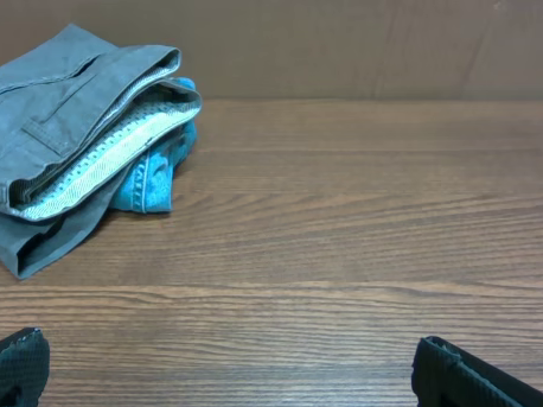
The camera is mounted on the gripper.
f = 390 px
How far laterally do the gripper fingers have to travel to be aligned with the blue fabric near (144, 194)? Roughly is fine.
8 centimeters to the left.

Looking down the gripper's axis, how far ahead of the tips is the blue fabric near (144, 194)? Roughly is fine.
26 centimeters.

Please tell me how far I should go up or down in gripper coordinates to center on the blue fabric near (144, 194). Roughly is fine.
7 centimeters down.

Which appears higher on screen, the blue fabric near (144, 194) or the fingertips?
The blue fabric near (144, 194).

